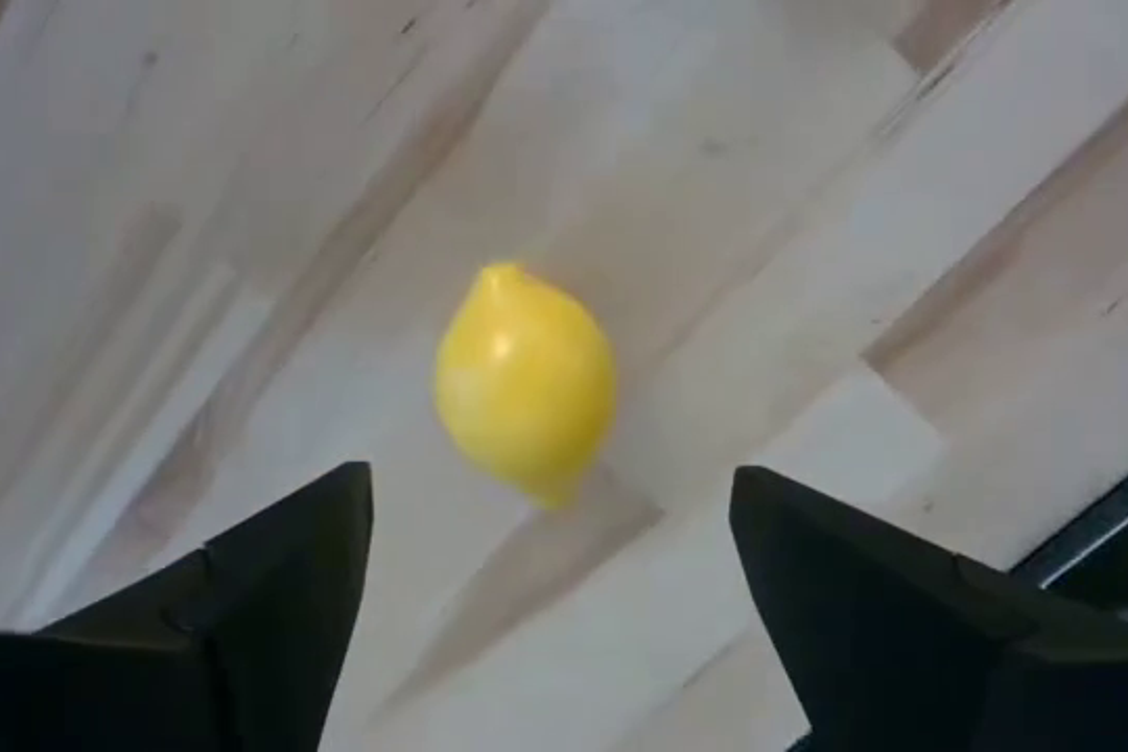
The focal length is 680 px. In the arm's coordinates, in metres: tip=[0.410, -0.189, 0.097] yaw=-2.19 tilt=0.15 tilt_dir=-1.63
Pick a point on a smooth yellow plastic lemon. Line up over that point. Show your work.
Smooth yellow plastic lemon: at (525, 385)
Where the gripper would land: (509, 421)
Error right in the picture ≈ 0.003 m
Error up in the picture ≈ 0.007 m
Picture right, in the arm's axes = (cos(yaw), sin(yaw)) = (cos(-2.19), sin(-2.19)) = (-0.580, -0.814)
Picture up, in the arm's axes = (-sin(yaw), cos(yaw)) = (0.814, -0.580)
Move = error right × picture right + error up × picture up = 0.003 × (-0.580, -0.814) + 0.007 × (0.814, -0.580) = (0.004, -0.007) m
New position = tip + move = (0.410, -0.189) + (0.004, -0.007) = (0.414, -0.196) m
Length of the move = √(0.004² + (-0.007)²) = 0.008 m
Lined up to begin with (within 0.02 m)? 0.008 < 0.02, so yes
